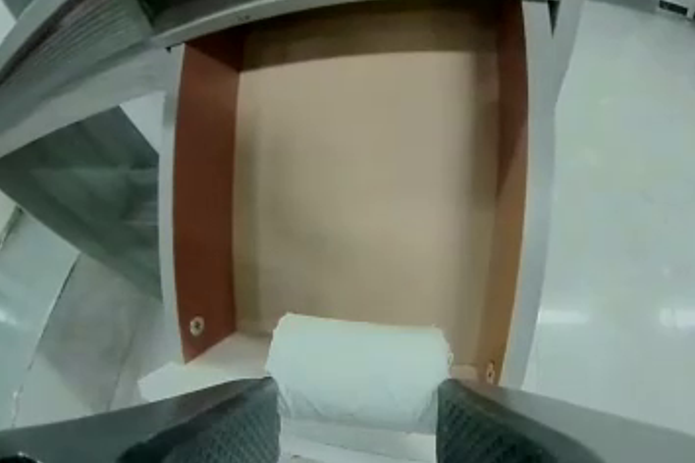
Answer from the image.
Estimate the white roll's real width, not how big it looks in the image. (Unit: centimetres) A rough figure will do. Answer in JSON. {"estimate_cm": 3}
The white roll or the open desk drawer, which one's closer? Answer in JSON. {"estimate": "white roll"}
